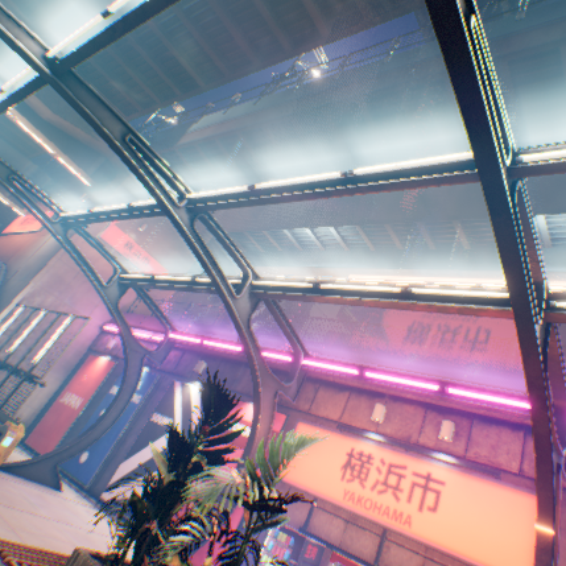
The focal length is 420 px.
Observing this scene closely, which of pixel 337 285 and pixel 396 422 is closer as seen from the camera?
pixel 337 285

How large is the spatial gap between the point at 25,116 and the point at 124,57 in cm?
655

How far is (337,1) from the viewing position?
12.9 m

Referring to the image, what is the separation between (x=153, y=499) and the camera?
644cm

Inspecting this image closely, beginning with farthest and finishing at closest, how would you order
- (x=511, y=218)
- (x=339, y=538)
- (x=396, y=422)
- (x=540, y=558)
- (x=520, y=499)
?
1. (x=396, y=422)
2. (x=339, y=538)
3. (x=520, y=499)
4. (x=540, y=558)
5. (x=511, y=218)

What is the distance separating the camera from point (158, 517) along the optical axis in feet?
20.5

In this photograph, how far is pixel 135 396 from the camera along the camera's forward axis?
18.5m

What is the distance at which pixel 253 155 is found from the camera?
2096 centimetres

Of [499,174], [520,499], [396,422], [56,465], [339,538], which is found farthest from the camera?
[56,465]

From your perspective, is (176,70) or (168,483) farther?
(176,70)

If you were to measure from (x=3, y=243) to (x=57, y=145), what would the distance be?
1016 cm

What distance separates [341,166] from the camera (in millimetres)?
19101

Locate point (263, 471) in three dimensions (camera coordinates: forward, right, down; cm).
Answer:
(621, -22, 256)

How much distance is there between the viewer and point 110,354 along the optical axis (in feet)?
72.5

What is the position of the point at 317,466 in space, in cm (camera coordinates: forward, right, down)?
(1175, 99, 479)

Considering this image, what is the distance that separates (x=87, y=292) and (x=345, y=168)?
14.7 m

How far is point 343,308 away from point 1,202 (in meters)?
38.5

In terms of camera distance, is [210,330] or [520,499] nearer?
[520,499]

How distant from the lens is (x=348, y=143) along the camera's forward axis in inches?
692

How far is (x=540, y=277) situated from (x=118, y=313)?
565 inches

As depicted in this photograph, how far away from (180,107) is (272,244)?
701 inches

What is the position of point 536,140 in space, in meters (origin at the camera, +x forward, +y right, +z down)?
(13.34, 8.83, -4.97)

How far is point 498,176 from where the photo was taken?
479 centimetres
